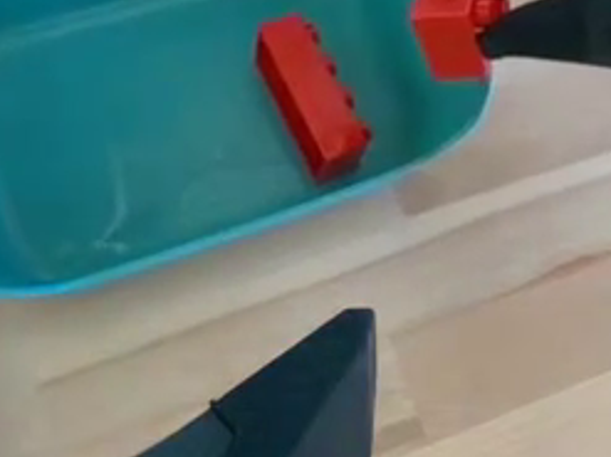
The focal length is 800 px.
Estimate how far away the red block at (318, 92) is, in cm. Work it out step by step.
Actual size ≈ 2.8 cm
Edge pixels: (281, 110), (339, 82)
Size in the image = √((339 − 281)² + (110 − 82)²) = 64 px
Distance from the camera = focal length × actual size ÷ size in the image = 800 × 2.8 ÷ 64 = 35.0 cm
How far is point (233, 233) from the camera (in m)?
0.288
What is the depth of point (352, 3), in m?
0.377
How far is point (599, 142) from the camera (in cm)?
39.2
